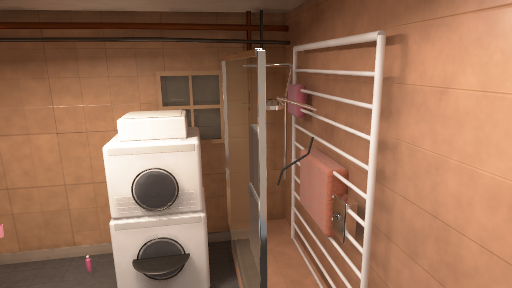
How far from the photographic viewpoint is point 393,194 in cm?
189.8

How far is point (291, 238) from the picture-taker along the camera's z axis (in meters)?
3.641

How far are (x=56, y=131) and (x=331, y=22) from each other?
3095mm

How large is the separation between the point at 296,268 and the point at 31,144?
10.227ft

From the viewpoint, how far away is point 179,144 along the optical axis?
2.957 metres

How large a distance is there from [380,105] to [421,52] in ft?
1.084

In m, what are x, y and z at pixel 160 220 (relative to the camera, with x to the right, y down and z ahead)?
(-0.883, 0.708, 3.074)

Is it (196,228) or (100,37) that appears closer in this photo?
(196,228)

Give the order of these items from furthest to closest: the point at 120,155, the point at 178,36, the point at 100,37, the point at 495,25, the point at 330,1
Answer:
1. the point at 178,36
2. the point at 100,37
3. the point at 120,155
4. the point at 330,1
5. the point at 495,25

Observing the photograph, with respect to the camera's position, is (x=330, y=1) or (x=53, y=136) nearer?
(x=330, y=1)

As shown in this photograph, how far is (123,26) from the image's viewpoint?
3.437 meters

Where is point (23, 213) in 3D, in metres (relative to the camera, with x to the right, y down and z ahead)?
(-2.658, 0.795, 3.800)

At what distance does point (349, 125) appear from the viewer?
7.857 ft

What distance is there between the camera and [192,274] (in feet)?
10.713

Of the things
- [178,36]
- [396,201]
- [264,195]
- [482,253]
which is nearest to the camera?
[482,253]

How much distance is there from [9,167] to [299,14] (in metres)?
3.534

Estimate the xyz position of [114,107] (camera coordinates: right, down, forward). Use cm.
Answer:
(-158.2, -40.8, 371.7)

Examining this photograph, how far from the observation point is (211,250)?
407.4cm

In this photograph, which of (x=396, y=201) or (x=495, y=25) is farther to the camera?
(x=396, y=201)

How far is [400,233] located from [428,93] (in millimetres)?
790

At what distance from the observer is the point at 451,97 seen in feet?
4.681

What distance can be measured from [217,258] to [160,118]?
1857 mm

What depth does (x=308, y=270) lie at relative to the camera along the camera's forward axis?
3.075m
